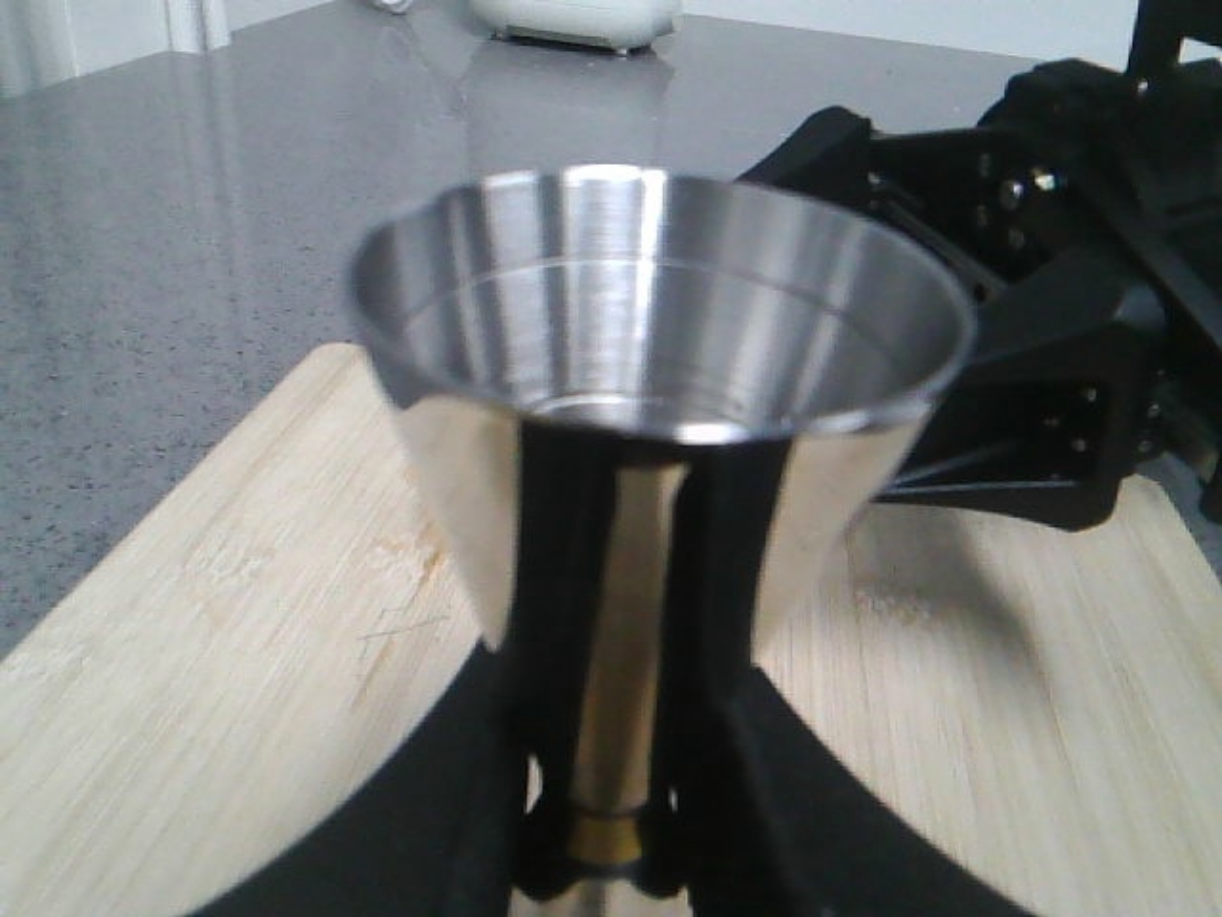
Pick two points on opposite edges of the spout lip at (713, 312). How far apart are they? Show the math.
Actual size ~ 4.8 cm
Opposite edges: (351, 262), (970, 349)
Size in the image = sqrt((970 - 351)**2 + (349 - 262)**2) = 625 px
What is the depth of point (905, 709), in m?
0.206
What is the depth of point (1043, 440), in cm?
19.0
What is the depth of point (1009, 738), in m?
0.202
